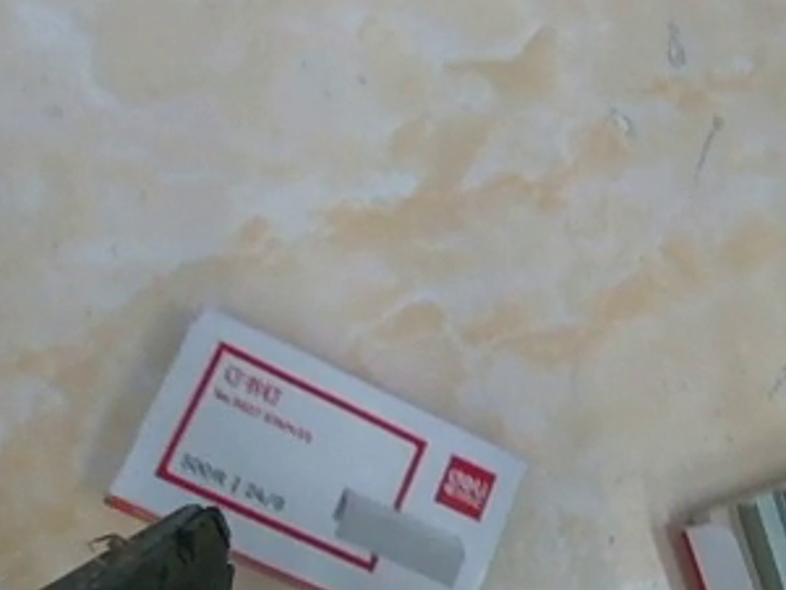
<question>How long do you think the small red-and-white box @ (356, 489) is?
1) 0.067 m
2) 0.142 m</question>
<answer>1</answer>
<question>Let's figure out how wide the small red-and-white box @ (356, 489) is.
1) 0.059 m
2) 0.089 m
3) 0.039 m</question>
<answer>3</answer>
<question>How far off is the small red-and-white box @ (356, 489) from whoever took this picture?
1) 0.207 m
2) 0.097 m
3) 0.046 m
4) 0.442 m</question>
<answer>1</answer>
